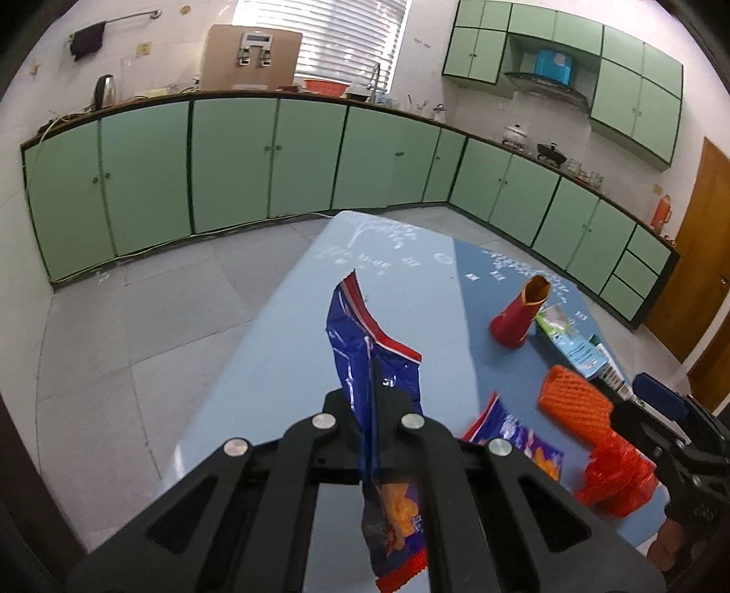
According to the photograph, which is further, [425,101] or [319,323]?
[425,101]

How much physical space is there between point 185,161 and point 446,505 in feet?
4.667

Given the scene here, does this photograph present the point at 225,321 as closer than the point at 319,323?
No

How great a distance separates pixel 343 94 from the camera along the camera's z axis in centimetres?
135.5

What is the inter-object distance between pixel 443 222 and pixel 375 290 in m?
2.019

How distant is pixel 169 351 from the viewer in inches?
29.95

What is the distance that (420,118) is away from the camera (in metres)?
1.709

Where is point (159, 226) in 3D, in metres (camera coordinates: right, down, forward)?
(-1.012, -0.352, 1.055)

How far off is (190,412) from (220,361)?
0.205 m

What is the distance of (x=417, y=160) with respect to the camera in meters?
1.963

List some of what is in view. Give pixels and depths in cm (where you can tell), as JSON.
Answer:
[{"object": "white lidded pot", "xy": [514, 133], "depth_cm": 198.5}, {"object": "red plastic basin", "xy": [323, 85], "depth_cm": 122.5}, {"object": "brown wooden door", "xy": [698, 255]}, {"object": "steel electric kettle", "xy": [104, 90]}, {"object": "grey range hood", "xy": [545, 84]}, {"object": "black pan", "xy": [551, 150], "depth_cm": 174.3}]

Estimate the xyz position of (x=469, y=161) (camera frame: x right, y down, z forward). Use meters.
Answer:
(0.940, -1.273, 2.252)

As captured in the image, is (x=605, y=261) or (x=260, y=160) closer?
(x=260, y=160)

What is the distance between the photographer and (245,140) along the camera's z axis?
1109 mm

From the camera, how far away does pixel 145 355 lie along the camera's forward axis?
2.347 feet

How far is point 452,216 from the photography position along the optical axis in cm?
236.6

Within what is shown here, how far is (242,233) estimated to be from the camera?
1424mm

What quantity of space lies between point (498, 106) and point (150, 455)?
3.612 meters
